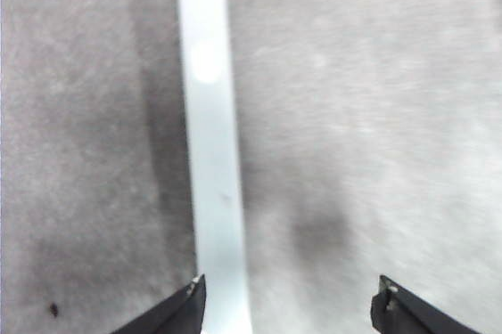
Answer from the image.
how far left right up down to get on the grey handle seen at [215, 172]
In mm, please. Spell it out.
thirty-two millimetres left, twenty-seven millimetres up

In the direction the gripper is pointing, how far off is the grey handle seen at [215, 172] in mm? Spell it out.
forty-eight millimetres

